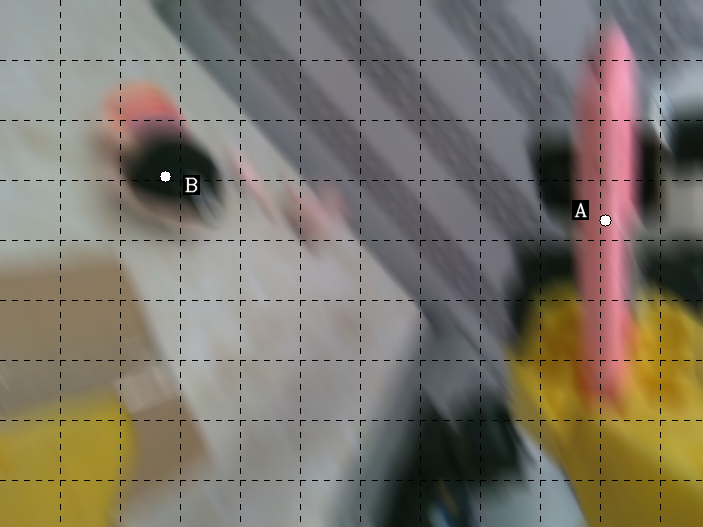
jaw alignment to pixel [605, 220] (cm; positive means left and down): (-6.5, -3.5)
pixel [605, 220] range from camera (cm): 10.9
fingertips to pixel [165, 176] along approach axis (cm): 35.5
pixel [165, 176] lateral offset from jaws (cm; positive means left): 18.2
